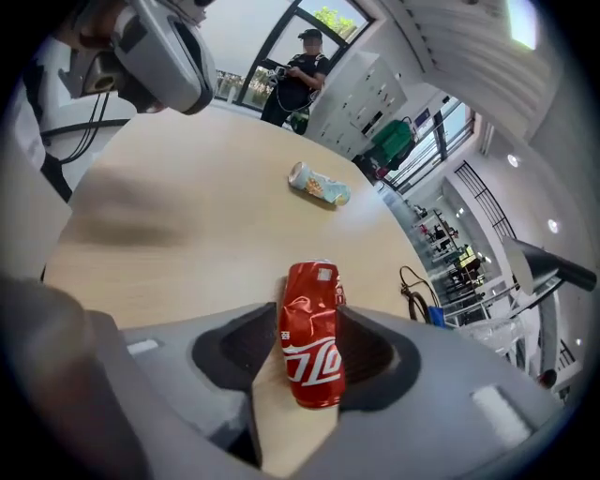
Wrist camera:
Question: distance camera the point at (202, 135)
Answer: 23.8 centimeters

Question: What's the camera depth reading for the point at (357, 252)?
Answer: 29.4 centimeters

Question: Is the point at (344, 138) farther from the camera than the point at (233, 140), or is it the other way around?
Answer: the point at (344, 138)

